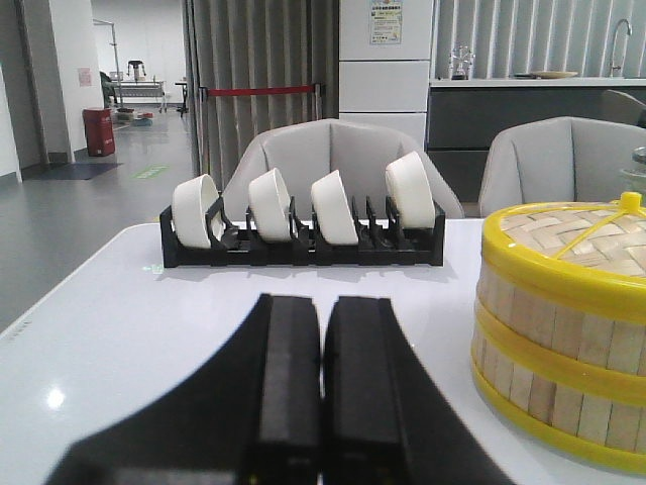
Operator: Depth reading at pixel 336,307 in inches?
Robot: In this image, the depth of pixel 336,307 is roughly 4.9 inches.
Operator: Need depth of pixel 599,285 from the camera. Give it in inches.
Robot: The camera is separated from pixel 599,285 by 12.9 inches.
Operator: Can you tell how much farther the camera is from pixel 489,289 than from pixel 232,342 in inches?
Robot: The range offset of pixel 489,289 beyond pixel 232,342 is 12.2 inches.
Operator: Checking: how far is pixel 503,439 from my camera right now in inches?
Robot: Seen from the camera, pixel 503,439 lies at a depth of 15.1 inches.
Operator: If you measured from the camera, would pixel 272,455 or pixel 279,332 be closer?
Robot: Of pixel 272,455 and pixel 279,332, the lower depth value goes to pixel 272,455.
